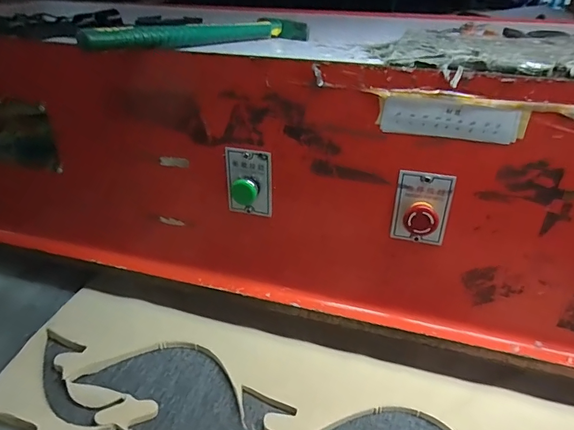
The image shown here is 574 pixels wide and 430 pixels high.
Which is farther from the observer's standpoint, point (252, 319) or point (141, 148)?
point (141, 148)

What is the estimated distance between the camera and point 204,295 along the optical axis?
2.128 feet

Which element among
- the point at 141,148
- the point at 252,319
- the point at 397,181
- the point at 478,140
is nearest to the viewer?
the point at 478,140

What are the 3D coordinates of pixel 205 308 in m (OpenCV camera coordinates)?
(-0.126, 0.146, 0.657)

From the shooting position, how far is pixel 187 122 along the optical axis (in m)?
0.518

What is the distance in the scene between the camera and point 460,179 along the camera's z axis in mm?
461

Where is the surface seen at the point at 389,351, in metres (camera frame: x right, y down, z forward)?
(0.154, 0.204, 0.632)

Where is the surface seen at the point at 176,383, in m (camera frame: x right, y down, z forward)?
(-0.153, 0.235, 0.588)

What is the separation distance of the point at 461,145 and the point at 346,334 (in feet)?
1.074

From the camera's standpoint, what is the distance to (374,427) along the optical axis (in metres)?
0.531

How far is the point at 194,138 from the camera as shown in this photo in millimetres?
532

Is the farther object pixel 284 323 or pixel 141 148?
pixel 141 148

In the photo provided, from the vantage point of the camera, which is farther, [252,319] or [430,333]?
[252,319]

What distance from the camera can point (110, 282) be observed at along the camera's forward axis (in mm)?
744

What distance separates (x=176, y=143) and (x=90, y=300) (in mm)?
305

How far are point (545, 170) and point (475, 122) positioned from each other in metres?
0.087

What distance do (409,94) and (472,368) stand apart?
411 millimetres

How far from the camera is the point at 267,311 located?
59.9cm

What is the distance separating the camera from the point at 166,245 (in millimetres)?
806

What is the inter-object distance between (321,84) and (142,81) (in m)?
0.238

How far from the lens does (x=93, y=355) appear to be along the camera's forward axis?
2.002 ft

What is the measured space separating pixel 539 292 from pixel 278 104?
0.376 metres

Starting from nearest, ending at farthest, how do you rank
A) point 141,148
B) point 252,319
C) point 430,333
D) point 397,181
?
point 397,181
point 430,333
point 252,319
point 141,148
